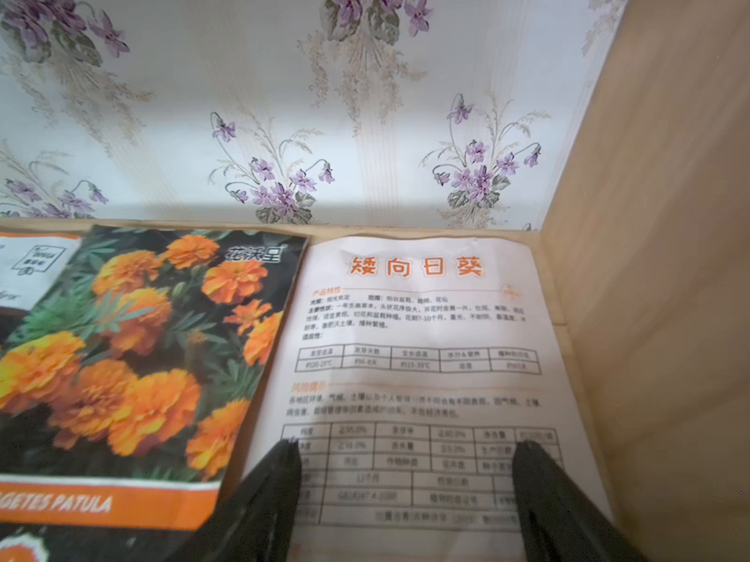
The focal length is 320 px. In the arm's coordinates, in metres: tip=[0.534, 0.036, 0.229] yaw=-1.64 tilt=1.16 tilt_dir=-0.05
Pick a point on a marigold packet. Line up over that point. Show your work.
Marigold packet: pixel (138, 350)
Going straight down, the gripper lands at: (403, 463)
Gap right in the image ~ -0.105 m
Gap up in the image ~ 0.037 m
Image right, in the arm's axes = (cos(yaw), sin(yaw)) = (cos(-1.64), sin(-1.64)) = (-0.069, -0.998)
Image up, in the arm's axes = (-sin(yaw), cos(yaw)) = (0.998, -0.069)
Move = gap right * image right + gap up * image up = -0.105 * (-0.069, -0.998) + 0.037 * (0.998, -0.069) = (0.044, 0.102) m
Goal = tip + move = (0.534, 0.036) + (0.044, 0.102) = (0.578, 0.138) m
Distance to move = sqrt(0.044**2 + 0.102**2) = 0.111 m
Already lined up (within 0.02 m)? 0.111 >= 0.02, so no
